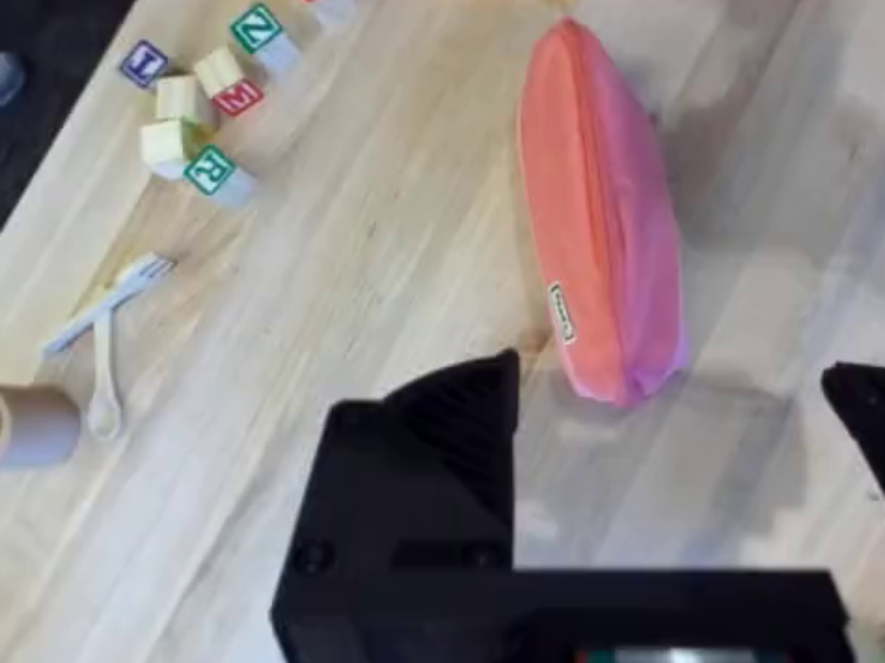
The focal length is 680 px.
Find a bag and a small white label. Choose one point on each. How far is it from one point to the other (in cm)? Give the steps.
Bag: pixel (589, 159), depth: about 37.4 cm
Small white label: pixel (565, 321), depth: about 39.6 cm
Offset across the image: about 9.0 cm
Depth offset = 39.6 - 37.4 = 2.2 cm
Total distance = sqrt(offset across the image^2 + depth offset^2) = sqrt(9.0^2 + 2.2^2) = 9.3 cm
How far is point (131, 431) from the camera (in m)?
0.480
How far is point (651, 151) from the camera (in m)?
0.409
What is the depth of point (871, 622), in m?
0.403
